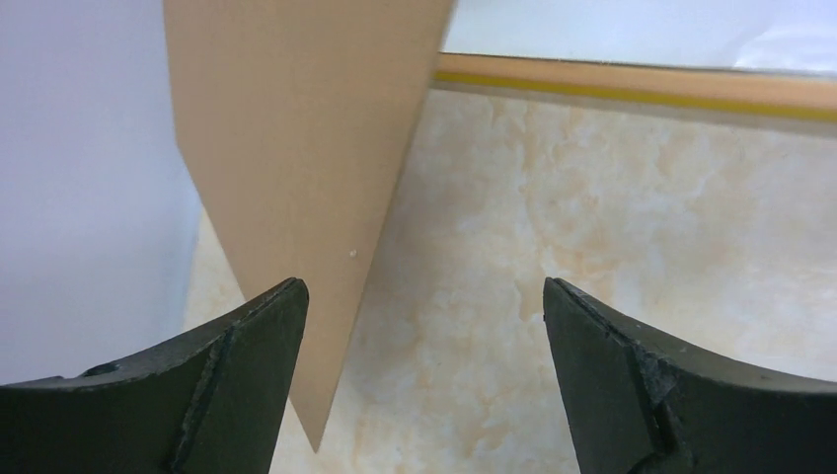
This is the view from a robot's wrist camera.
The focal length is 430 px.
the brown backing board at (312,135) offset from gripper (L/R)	Left by 5.3 cm.
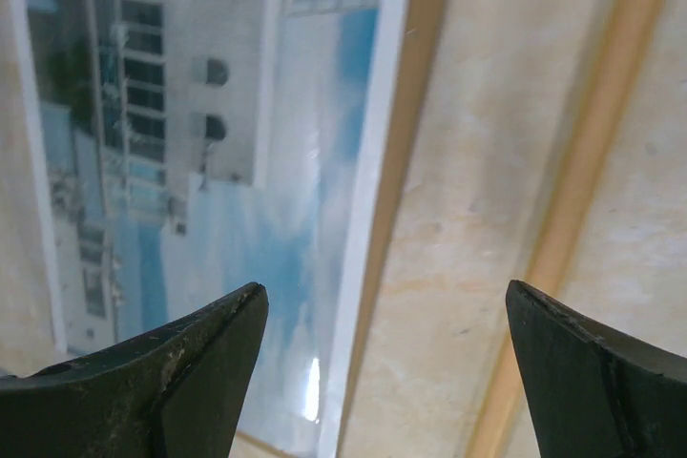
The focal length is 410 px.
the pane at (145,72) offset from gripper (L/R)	Left by 16.5 cm.
